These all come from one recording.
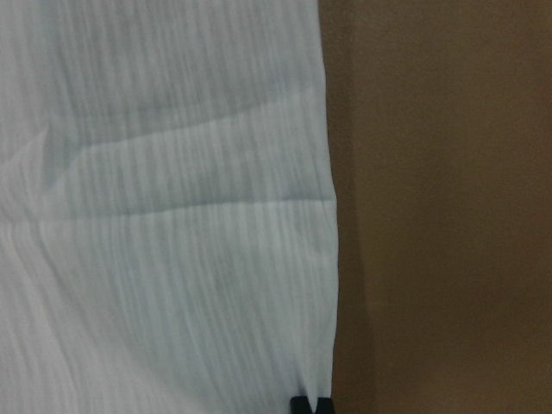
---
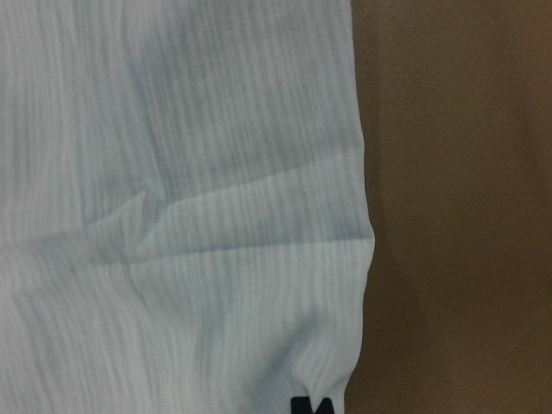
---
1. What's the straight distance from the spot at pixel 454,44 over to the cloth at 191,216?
Straight line: 14.3 cm.
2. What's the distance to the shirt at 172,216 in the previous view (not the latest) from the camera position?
The depth is 15.2 cm.
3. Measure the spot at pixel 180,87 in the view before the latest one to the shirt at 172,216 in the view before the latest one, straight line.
Close to 4.9 cm.
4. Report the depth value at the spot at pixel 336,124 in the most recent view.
The depth is 18.1 cm.
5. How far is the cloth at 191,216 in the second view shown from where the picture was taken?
I'd say 18.4 cm.
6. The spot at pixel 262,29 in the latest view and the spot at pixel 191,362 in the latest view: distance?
My estimate is 15.5 cm.
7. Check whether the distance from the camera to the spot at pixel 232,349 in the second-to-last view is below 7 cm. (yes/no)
no
